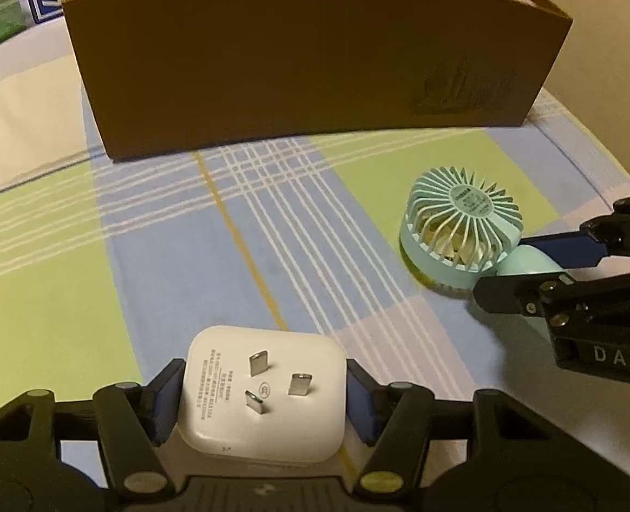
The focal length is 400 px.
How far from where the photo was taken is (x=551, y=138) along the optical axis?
32.1 cm

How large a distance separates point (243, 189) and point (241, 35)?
91 mm

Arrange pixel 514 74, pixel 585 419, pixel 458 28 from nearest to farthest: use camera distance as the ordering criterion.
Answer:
pixel 585 419, pixel 458 28, pixel 514 74

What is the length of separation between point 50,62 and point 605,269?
1.697 feet

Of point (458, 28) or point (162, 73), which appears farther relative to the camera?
point (458, 28)

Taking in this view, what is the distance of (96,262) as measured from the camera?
197mm

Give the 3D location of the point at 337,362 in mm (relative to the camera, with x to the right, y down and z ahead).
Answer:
(8, 37, 139)

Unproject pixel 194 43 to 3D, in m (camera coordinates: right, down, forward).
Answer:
(-0.061, -0.114, 0.186)

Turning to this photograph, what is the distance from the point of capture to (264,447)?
0.12m

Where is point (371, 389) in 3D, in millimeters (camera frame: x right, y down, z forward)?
(17, 39, 115)

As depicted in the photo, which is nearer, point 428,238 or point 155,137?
point 428,238

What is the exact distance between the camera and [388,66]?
23.5cm

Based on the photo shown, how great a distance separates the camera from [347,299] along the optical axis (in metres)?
0.20

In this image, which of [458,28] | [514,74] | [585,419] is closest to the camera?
[585,419]

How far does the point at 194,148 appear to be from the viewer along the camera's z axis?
251mm

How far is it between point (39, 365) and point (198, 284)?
9.4 centimetres

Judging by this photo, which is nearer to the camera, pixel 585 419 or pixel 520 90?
pixel 585 419

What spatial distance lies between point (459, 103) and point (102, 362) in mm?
290

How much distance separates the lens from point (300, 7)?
0.19 m

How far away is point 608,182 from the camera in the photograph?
30.2 cm

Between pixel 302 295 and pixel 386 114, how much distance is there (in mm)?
150

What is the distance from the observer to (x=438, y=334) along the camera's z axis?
0.20 meters

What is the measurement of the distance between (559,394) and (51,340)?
0.27 meters
